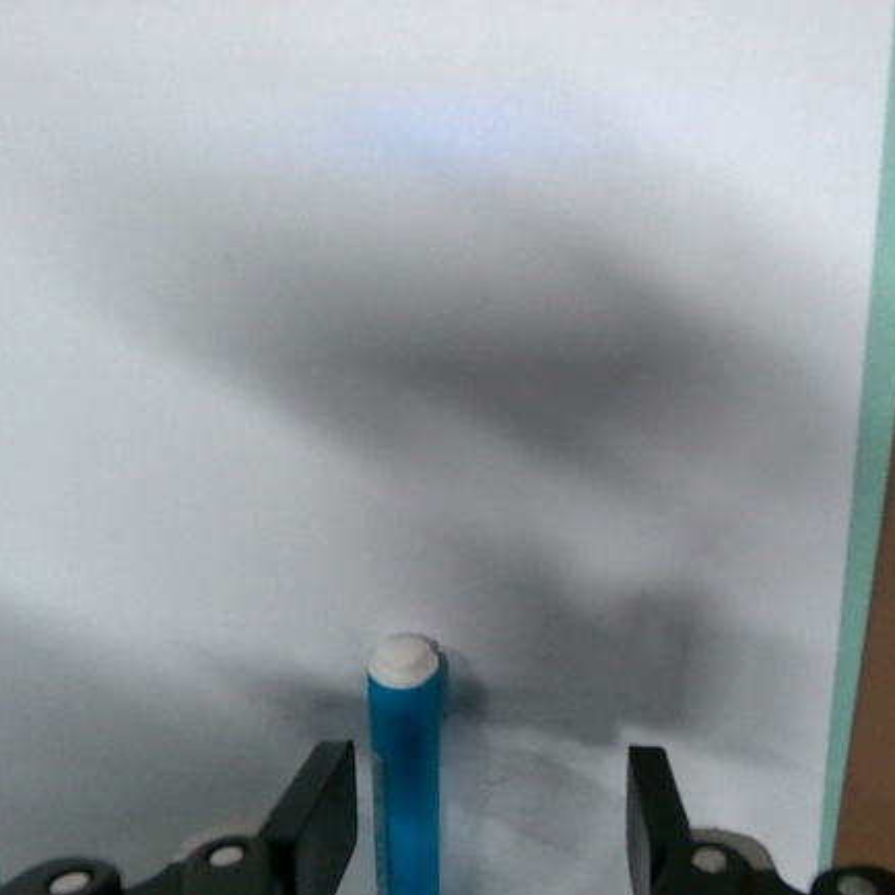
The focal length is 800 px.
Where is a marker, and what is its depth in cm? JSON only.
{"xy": [407, 827], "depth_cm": 18.2}
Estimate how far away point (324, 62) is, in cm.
14.4
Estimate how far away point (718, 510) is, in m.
0.17
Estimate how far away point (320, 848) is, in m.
0.14
